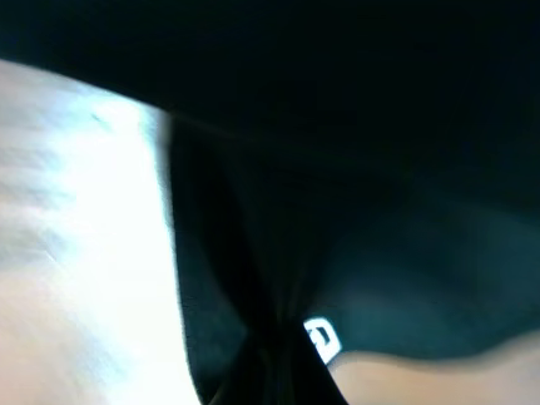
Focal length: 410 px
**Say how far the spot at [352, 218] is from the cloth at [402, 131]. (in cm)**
approx 2.4 cm

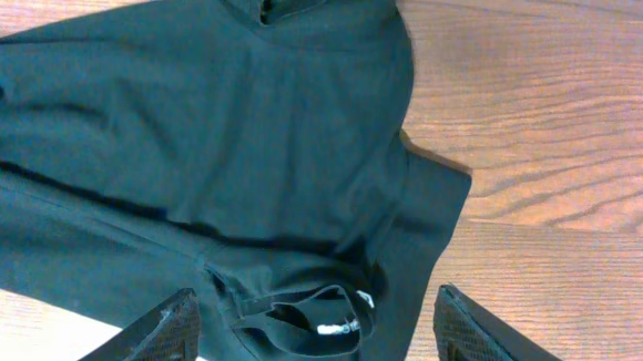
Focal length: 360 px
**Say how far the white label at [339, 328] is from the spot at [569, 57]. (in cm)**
approx 31.7 cm

